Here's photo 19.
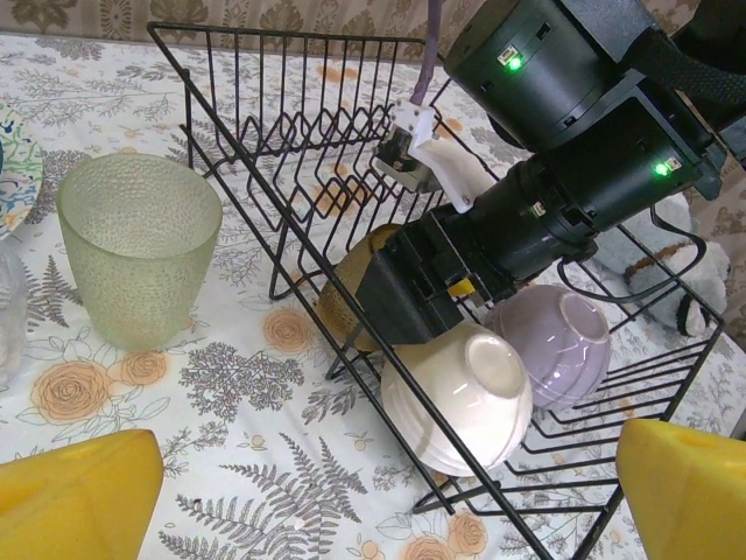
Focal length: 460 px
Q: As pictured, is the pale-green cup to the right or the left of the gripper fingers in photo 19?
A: left
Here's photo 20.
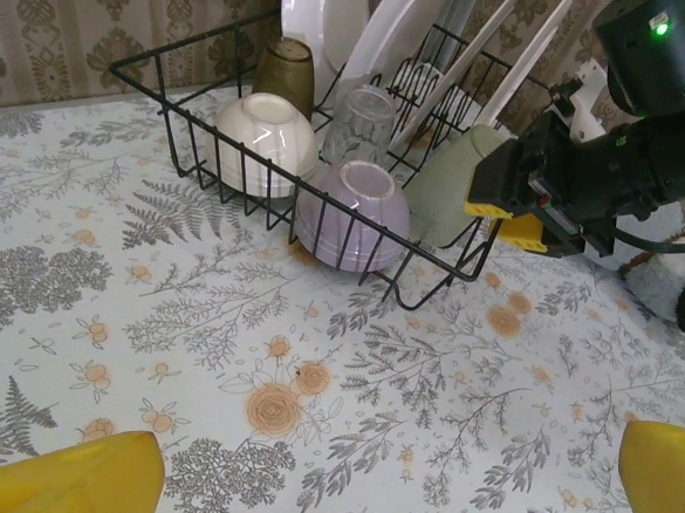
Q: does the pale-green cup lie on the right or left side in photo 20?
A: right
